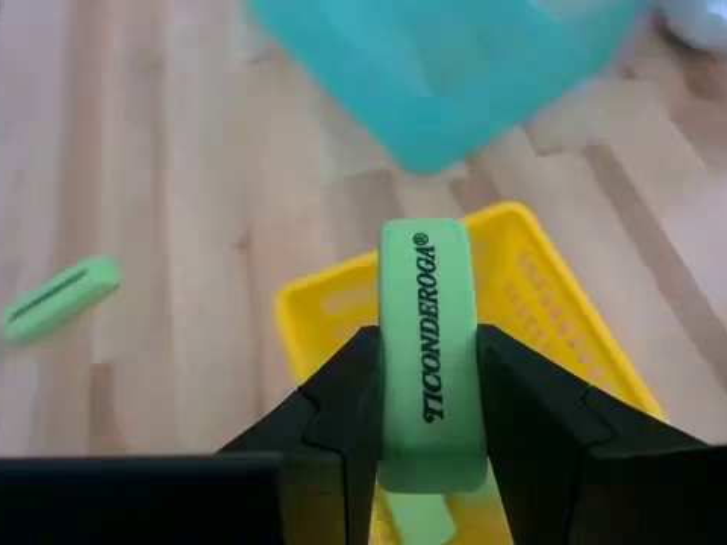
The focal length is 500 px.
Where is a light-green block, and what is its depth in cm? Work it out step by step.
Pixel: (430, 351)
Endpoints: (433, 218), (433, 495)
Size in the image = 495 − 218 = 277 px
True size ≈ 5.9 cm
Distance from the camera = focal length × true size ÷ size in the image = 500 × 5.9 ÷ 277 = 10.6 cm
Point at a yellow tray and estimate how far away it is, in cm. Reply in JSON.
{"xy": [574, 333], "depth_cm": 19.4}
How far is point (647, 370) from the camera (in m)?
0.229
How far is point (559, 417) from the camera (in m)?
0.065
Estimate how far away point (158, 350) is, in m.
0.252
